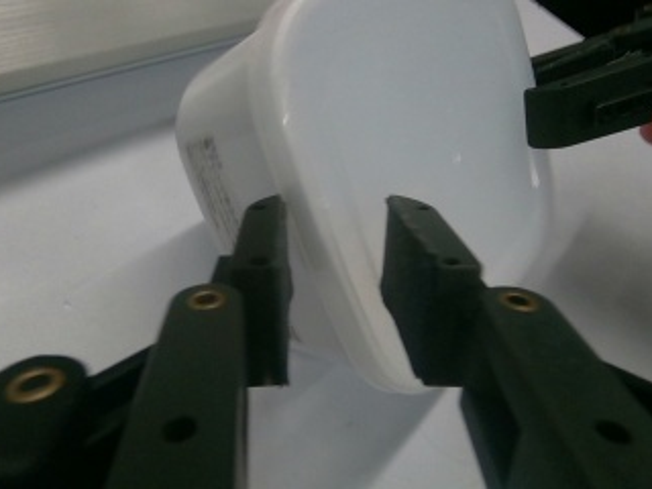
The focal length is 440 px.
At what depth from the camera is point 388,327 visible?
0.370ft

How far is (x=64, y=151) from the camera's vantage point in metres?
0.182

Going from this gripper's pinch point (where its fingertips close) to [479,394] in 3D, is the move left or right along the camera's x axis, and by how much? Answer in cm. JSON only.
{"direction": "right", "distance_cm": 2.0}

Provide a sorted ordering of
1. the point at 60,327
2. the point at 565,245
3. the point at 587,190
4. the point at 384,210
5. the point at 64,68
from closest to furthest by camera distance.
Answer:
the point at 384,210
the point at 60,327
the point at 64,68
the point at 565,245
the point at 587,190

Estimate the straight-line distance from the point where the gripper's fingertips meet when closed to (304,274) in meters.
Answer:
0.013

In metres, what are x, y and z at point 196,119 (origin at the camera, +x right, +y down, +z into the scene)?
(-0.038, -0.037, 0.129)

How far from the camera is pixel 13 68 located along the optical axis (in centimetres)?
17.8

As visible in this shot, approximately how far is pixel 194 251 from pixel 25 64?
10.8cm

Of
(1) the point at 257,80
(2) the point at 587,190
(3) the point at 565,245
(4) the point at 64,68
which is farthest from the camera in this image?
(2) the point at 587,190

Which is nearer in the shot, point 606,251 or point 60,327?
point 60,327

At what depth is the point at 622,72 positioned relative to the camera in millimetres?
154

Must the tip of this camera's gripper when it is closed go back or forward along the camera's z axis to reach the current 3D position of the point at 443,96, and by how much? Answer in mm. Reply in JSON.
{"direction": "forward", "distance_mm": 35}

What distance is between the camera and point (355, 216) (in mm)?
116

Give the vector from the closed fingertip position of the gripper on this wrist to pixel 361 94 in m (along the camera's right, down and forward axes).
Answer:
(0.005, -0.044, 0.012)

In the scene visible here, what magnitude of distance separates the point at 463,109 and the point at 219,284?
112 mm

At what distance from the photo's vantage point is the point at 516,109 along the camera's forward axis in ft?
0.557

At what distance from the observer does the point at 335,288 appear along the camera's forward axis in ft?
0.361

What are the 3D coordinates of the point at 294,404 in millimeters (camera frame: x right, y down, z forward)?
(-12, 58, 159)

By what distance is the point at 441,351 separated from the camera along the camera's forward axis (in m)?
0.085

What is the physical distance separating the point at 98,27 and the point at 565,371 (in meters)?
0.239

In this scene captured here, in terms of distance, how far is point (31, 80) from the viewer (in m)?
0.184

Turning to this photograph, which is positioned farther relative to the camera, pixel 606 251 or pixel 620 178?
pixel 620 178

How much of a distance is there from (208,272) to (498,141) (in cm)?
12.1

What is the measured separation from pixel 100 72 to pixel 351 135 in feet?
0.505

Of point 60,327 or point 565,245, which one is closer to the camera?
point 60,327

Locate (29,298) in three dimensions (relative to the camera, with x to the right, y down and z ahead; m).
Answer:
(-0.102, 0.019, 0.147)

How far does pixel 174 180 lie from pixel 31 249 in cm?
6.3
